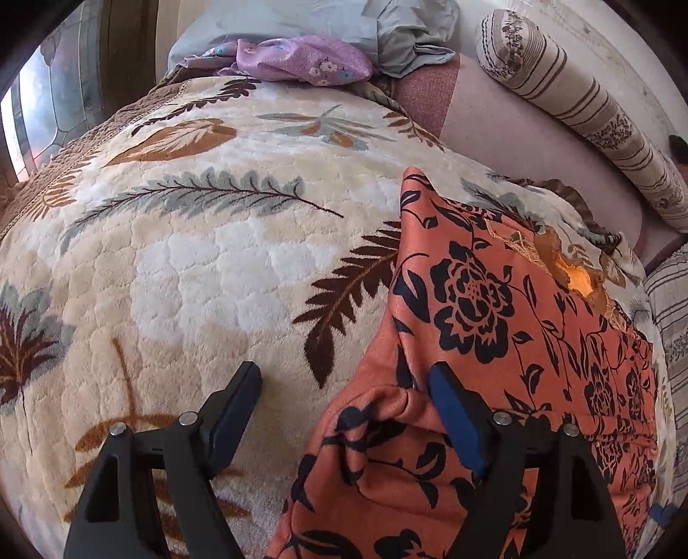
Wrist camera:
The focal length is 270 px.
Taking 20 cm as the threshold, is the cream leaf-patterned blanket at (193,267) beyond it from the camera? No
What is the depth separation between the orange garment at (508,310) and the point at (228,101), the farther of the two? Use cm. 14.9
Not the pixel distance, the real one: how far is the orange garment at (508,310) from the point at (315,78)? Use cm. 40.6
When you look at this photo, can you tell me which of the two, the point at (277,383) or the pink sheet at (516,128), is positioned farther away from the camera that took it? pink sheet at (516,128)
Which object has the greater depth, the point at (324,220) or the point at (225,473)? point at (324,220)
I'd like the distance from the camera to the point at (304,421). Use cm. 11.1
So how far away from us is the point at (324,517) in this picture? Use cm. 7.7
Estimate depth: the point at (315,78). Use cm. 30.3
